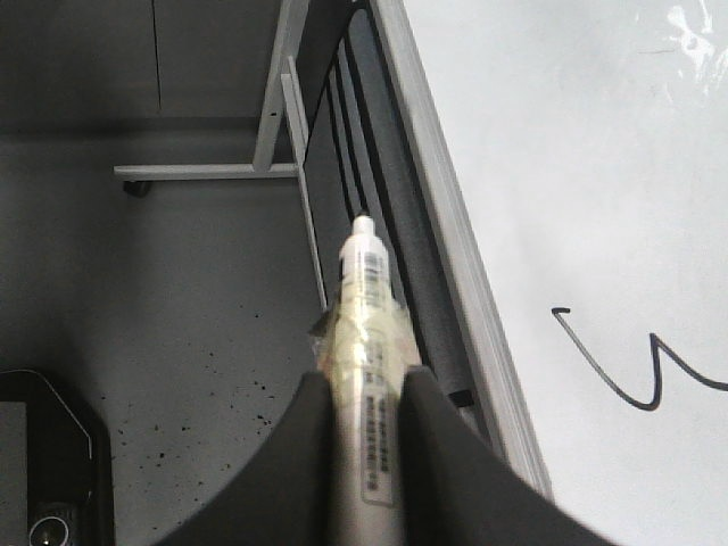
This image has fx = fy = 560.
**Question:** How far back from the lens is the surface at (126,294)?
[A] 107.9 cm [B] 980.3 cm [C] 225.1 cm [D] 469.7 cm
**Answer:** A

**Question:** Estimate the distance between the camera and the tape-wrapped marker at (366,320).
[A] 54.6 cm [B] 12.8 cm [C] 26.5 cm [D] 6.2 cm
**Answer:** B

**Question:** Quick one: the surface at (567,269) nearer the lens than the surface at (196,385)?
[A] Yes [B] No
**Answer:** A

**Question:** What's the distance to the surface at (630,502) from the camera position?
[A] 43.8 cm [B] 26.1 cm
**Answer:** B

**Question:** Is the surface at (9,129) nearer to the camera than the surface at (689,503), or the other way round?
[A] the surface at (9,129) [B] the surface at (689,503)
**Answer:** B

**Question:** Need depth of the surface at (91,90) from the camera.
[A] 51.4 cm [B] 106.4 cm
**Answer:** B

